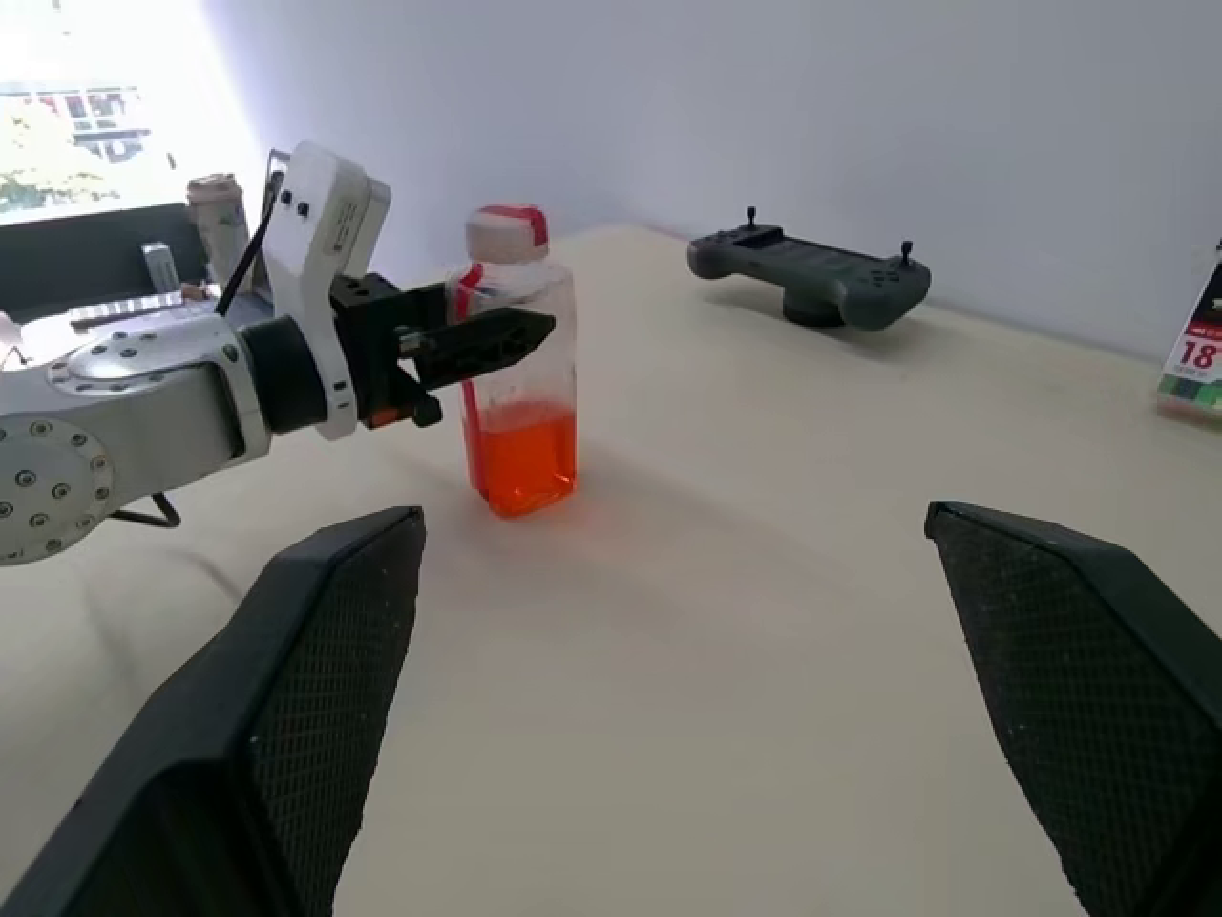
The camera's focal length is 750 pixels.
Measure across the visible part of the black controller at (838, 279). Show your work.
Actual size ≈ 19.8 cm
Endpoints: (690, 246), (923, 298)
Size in pixels = √((923 − 690)² + (298 − 246)²) = 239 px
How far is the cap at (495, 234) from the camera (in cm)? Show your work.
Actual size ≈ 3.6 cm
Endpoints: (466, 234), (547, 234)
Size in pixels = 547 − 466 = 81 px
Depth = focal length × actual size ÷ size in pixels = 750 × 3.6 ÷ 81 = 33.3 cm
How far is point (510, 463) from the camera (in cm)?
38.3
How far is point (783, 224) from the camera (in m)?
0.721
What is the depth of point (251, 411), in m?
0.305
